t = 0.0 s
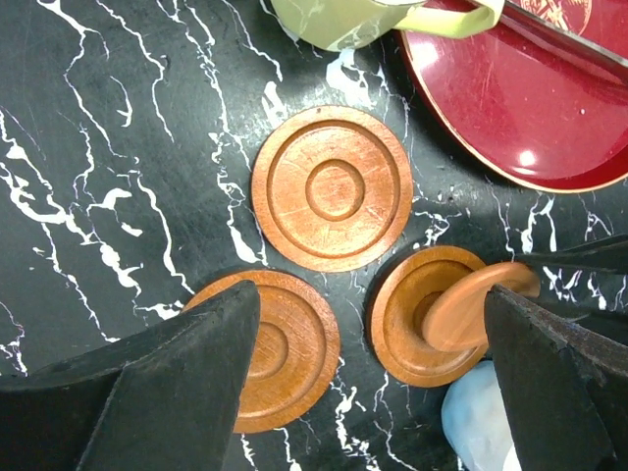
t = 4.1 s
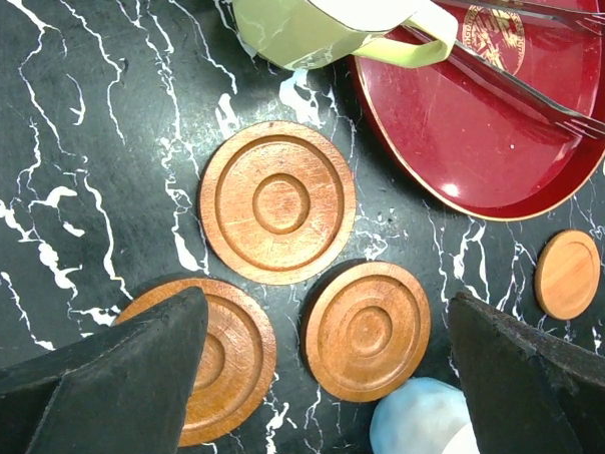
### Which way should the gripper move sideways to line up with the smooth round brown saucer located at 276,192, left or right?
Left

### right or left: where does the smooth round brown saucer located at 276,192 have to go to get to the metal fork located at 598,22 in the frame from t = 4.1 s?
Right

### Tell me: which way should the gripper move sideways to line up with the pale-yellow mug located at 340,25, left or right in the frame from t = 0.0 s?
Left

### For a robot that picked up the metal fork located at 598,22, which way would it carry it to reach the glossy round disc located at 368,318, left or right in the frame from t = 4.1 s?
Left

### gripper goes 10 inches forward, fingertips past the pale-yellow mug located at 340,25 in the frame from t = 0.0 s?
Yes

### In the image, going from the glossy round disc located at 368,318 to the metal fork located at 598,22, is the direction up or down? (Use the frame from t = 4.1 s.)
Up

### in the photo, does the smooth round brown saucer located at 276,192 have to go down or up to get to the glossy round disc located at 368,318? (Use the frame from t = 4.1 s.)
Down

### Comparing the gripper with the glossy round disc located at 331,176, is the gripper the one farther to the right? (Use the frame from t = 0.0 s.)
Yes

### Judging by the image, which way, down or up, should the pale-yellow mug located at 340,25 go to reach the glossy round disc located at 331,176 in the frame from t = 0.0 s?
Down

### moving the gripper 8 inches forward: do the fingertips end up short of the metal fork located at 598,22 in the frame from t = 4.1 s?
Yes

